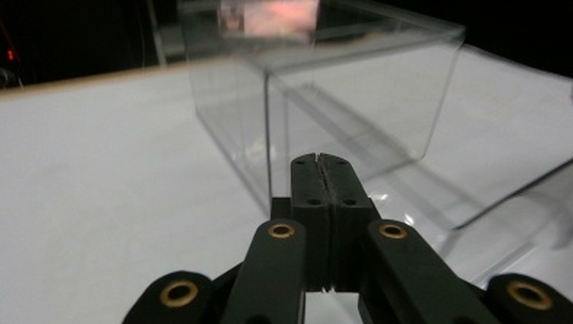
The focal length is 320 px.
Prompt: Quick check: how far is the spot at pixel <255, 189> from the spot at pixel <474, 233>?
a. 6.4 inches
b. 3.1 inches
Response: a

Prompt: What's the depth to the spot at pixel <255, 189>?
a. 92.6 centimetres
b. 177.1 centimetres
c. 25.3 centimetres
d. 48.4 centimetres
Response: c

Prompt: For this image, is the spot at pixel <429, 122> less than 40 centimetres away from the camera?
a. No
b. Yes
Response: b

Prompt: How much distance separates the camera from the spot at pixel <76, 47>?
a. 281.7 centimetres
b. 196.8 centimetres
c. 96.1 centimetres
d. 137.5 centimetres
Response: d

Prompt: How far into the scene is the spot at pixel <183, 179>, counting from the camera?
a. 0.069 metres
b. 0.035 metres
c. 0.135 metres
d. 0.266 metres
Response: d

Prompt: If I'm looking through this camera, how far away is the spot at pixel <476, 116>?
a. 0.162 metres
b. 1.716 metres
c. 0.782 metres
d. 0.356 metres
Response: d

